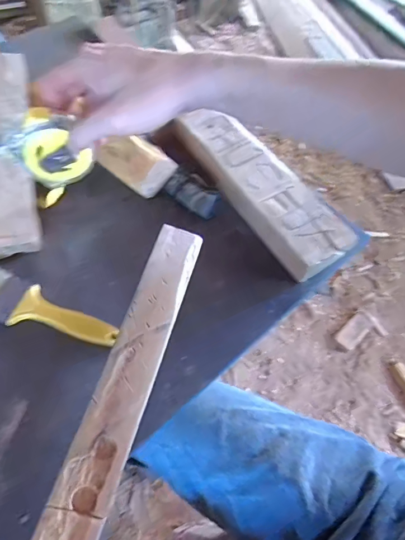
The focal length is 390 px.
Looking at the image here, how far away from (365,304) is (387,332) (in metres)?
0.102

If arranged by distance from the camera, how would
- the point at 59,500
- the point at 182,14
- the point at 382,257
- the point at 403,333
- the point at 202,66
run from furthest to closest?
the point at 182,14, the point at 382,257, the point at 403,333, the point at 202,66, the point at 59,500

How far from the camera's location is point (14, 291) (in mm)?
402

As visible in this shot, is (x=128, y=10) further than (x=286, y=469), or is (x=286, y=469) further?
(x=128, y=10)

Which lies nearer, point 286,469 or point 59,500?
point 59,500

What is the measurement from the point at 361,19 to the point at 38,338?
92.43 inches

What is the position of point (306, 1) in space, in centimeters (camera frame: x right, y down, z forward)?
(49.9, -129.2, 189.7)

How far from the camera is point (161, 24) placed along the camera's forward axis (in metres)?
1.419

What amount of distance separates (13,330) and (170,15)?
4.678ft

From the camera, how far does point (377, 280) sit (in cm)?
131.5

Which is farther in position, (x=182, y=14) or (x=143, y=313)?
(x=182, y=14)

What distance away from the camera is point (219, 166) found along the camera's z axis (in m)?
0.477

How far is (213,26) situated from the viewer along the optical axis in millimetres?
1866

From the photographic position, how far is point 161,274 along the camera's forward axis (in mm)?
349

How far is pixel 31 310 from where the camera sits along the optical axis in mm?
392

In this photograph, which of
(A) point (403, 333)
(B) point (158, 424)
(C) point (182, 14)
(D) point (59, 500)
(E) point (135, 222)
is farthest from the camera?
(C) point (182, 14)

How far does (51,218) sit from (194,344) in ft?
0.726

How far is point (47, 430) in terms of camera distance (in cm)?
34.3

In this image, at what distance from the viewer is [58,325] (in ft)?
1.264

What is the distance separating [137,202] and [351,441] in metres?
0.394

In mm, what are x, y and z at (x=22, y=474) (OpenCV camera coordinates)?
(-149, 169, 326)

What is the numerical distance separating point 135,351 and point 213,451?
23.1 centimetres

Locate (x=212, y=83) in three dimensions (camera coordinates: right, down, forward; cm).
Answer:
(0.8, -14.7, 31.2)
